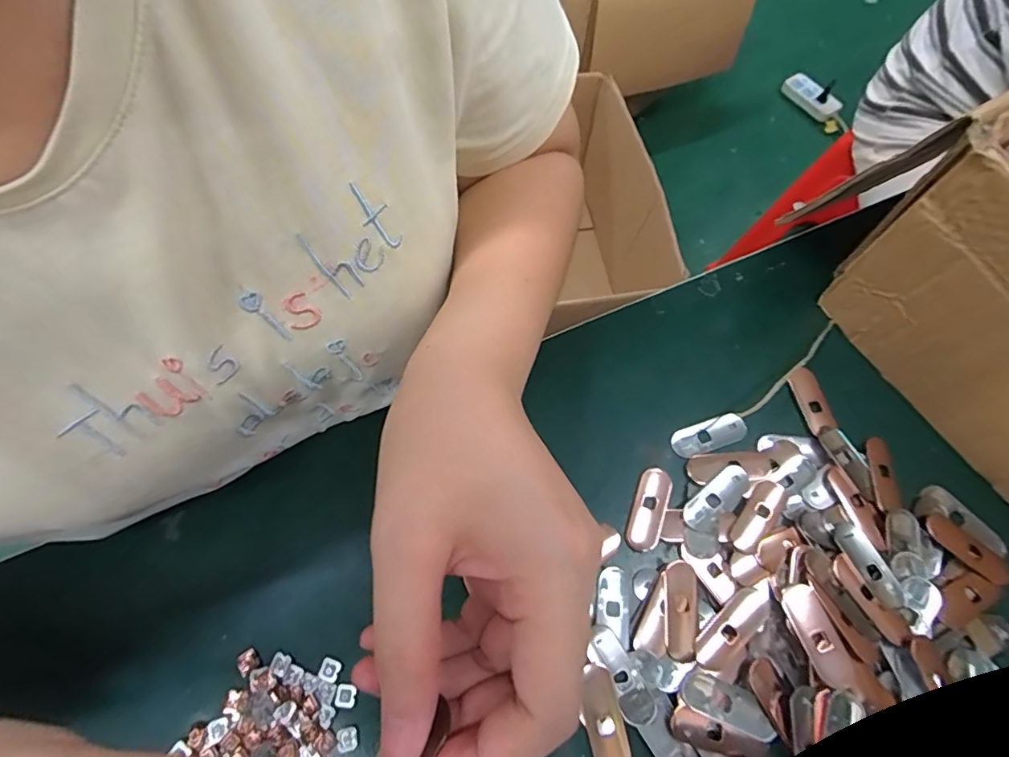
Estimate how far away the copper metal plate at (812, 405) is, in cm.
32.9
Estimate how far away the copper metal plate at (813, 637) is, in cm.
26.6
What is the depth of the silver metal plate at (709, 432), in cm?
32.2
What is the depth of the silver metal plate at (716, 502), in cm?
30.3
